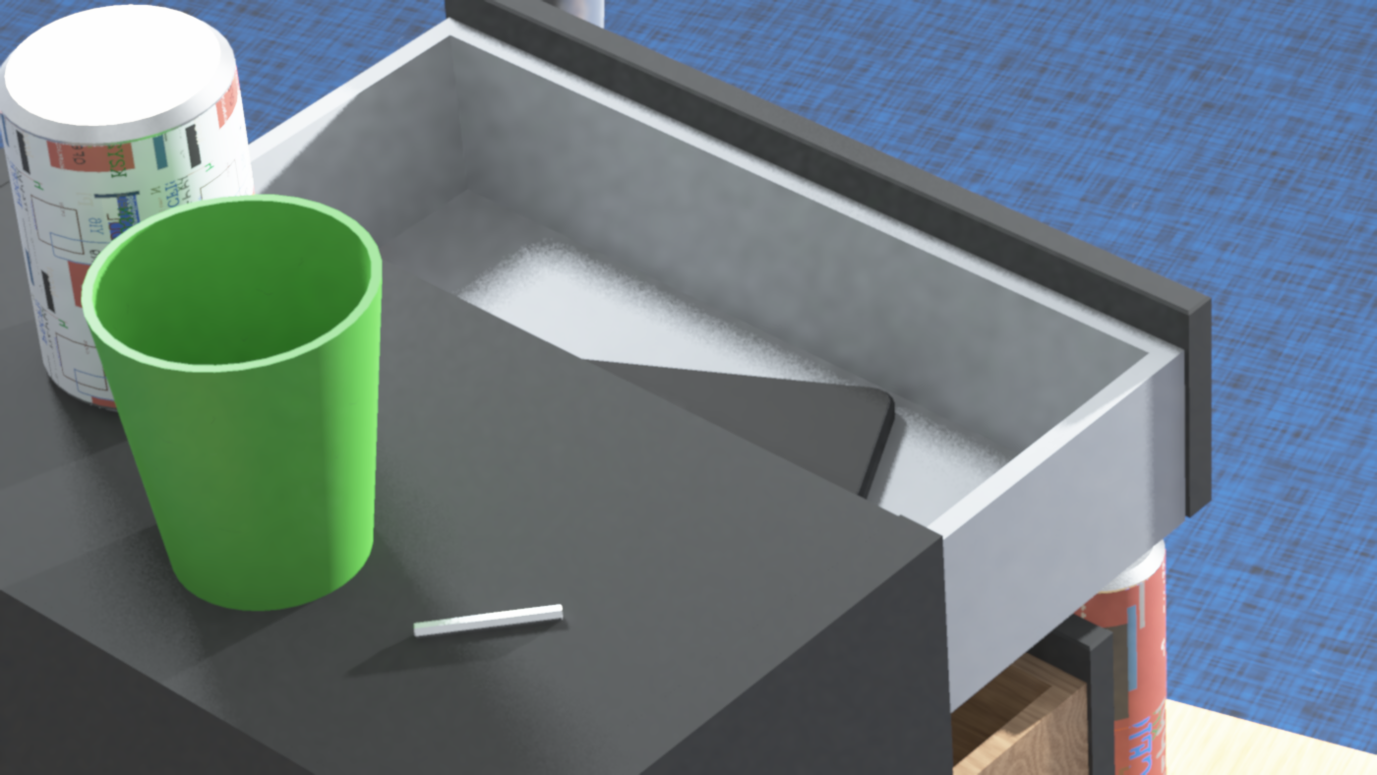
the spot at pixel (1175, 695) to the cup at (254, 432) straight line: 191 cm.
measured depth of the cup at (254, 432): 140 cm.
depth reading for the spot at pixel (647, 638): 143 cm.
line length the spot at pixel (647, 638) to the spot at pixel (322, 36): 257 cm.
